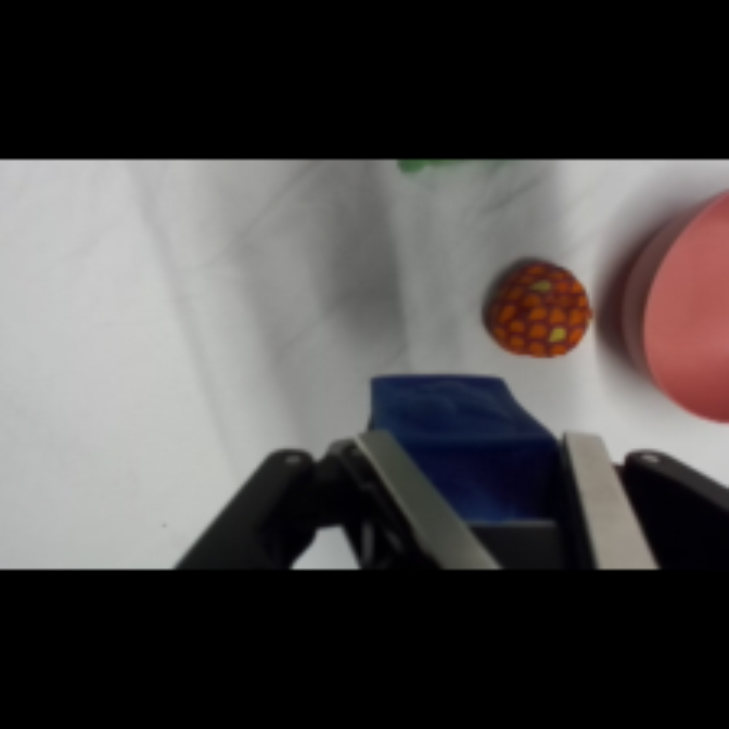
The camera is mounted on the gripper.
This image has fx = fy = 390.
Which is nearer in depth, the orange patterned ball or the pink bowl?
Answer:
the orange patterned ball
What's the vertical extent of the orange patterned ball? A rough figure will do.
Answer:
0.05 metres
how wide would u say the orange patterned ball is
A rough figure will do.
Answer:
0.07 metres
